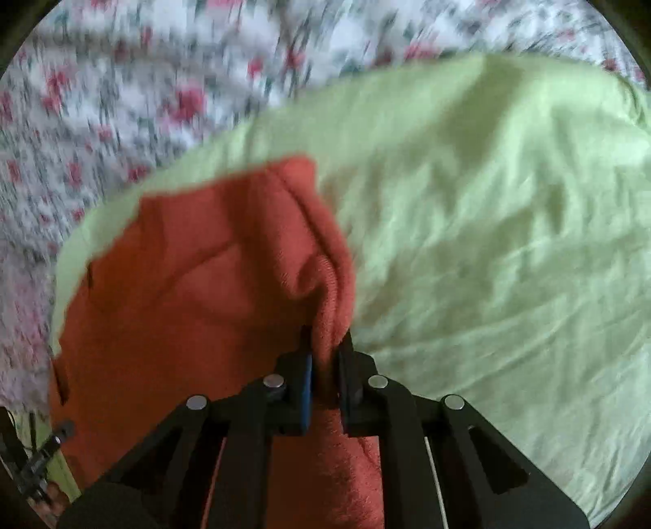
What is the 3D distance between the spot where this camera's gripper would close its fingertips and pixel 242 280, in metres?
0.055

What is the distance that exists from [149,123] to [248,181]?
0.118m

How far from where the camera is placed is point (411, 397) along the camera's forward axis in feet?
0.224

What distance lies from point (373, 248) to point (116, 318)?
0.207 metres

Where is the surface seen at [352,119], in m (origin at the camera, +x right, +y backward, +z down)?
(0.017, -0.131, -0.091)

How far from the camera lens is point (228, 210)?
15.0cm

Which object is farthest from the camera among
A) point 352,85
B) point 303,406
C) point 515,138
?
point 352,85

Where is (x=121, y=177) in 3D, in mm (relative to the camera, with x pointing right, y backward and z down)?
(-208, -180, -94)

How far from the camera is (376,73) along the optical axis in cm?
12.5

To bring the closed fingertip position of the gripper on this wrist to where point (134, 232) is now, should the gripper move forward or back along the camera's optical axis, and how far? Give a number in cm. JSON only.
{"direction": "forward", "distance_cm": 4.0}

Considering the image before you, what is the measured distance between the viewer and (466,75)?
103 millimetres

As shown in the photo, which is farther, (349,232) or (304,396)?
(349,232)

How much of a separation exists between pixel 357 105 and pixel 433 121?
0.155 feet

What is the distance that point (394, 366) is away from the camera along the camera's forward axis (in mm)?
106

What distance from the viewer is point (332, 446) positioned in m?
0.090

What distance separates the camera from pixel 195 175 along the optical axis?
16.8cm

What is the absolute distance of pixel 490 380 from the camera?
0.281 feet

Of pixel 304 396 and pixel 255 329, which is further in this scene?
pixel 255 329

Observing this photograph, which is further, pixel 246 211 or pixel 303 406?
pixel 246 211

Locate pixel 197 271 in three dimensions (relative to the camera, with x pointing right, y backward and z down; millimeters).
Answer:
(-78, -140, 1)

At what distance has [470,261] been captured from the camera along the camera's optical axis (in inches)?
4.24

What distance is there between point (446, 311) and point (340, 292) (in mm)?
50

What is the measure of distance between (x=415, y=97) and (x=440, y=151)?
4.0 centimetres

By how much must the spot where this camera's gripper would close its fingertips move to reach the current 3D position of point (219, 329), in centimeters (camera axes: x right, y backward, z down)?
(-6.1, -0.2, -0.2)

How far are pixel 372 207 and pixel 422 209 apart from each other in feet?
0.088

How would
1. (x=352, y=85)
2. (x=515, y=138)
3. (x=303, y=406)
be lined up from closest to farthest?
(x=303, y=406) < (x=515, y=138) < (x=352, y=85)

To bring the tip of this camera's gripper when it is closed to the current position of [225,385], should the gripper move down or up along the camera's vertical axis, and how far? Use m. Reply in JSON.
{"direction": "down", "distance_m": 0.026}
